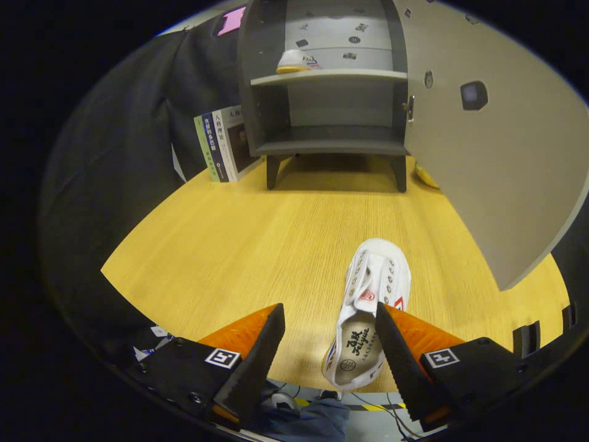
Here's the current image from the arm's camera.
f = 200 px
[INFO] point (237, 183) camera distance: 21.4 inches
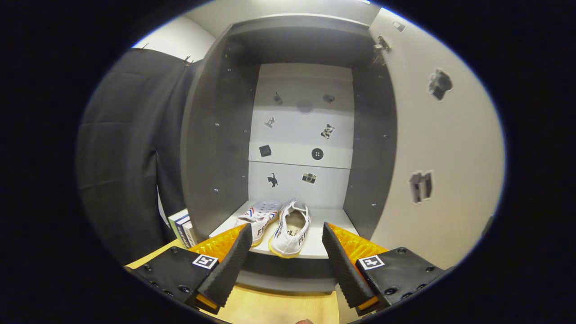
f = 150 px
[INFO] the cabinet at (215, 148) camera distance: 11.1 inches
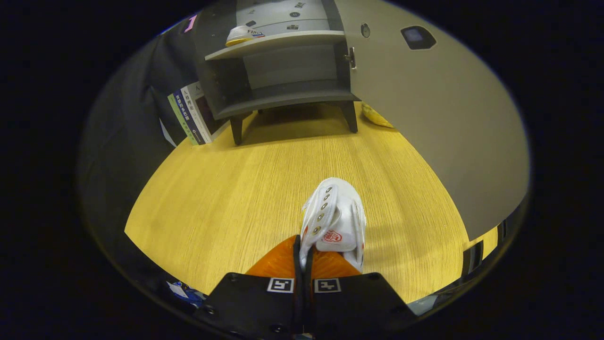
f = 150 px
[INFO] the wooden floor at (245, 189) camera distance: 10.7 inches
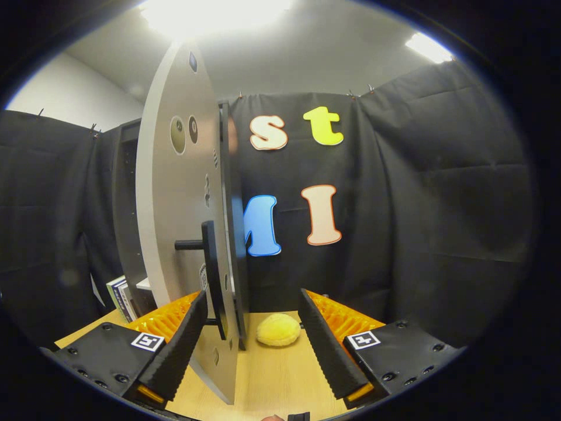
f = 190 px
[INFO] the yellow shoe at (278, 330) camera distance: 20.4 inches
